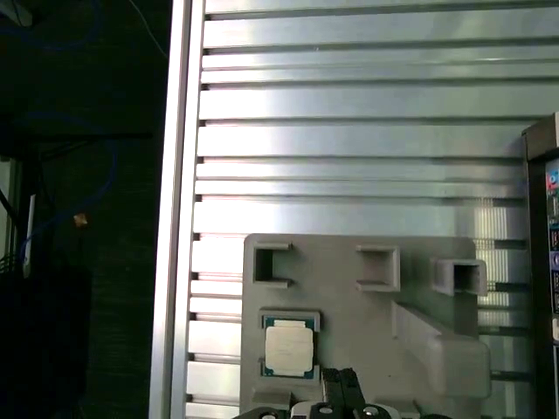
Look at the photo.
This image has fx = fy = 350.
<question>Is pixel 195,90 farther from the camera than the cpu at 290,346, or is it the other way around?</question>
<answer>pixel 195,90</answer>
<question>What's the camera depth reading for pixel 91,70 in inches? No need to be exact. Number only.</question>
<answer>52</answer>
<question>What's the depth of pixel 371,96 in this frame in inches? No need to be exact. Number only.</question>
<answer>14</answer>
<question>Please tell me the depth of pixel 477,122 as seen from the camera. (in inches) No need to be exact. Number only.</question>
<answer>13</answer>
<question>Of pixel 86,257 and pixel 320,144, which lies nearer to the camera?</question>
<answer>pixel 320,144</answer>
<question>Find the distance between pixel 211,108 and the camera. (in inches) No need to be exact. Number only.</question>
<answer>14</answer>
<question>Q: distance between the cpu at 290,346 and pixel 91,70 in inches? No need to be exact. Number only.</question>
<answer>56</answer>
